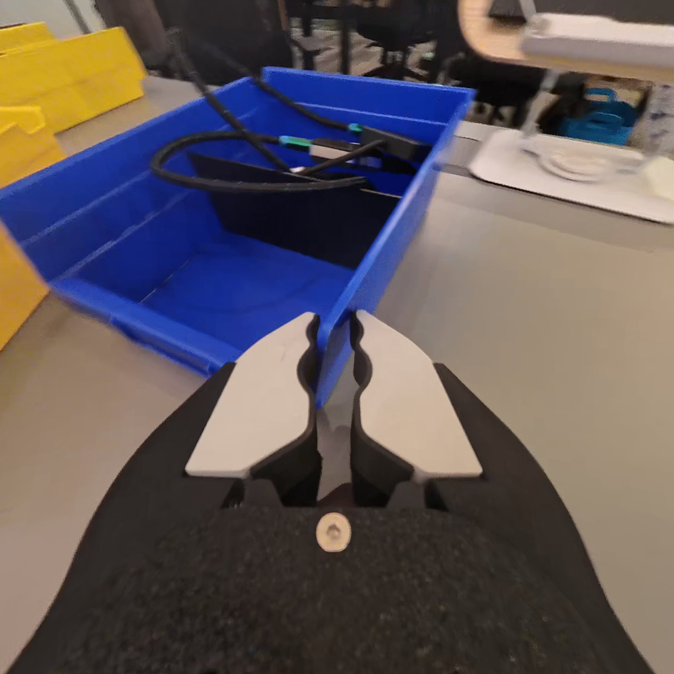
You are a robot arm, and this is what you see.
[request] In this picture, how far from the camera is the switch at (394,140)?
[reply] 24.0cm.
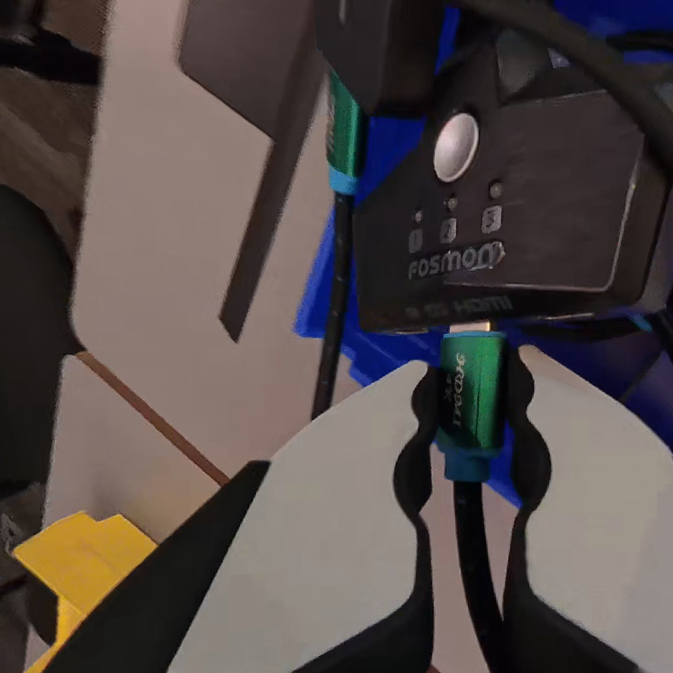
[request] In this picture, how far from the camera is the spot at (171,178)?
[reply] 47.8cm.
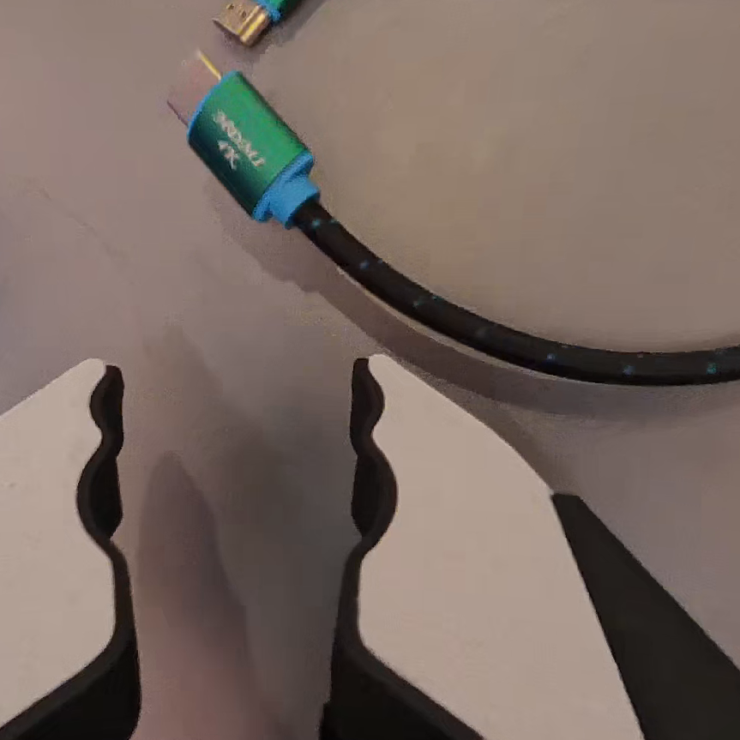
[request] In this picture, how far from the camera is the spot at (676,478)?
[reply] 15.2cm.
